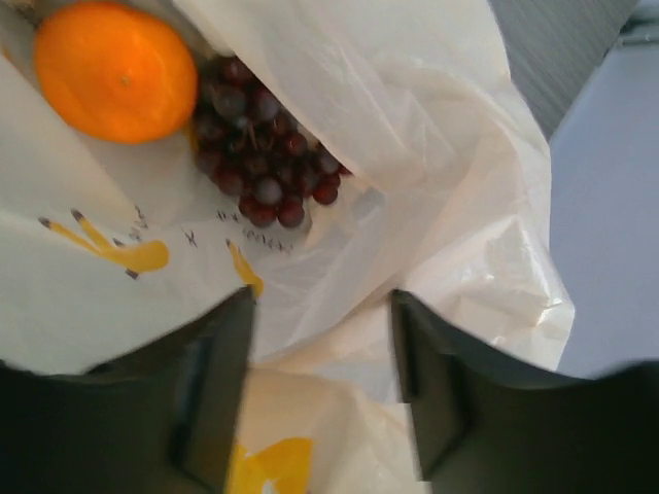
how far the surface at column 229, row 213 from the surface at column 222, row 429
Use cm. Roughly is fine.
~24 centimeters
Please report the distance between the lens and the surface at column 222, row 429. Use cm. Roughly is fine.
~11 centimeters
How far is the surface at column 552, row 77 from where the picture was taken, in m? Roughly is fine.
~0.41 meters
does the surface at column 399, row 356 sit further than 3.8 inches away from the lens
Yep
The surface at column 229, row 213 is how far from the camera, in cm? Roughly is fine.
~32 centimeters
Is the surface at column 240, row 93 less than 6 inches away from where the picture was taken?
Nope
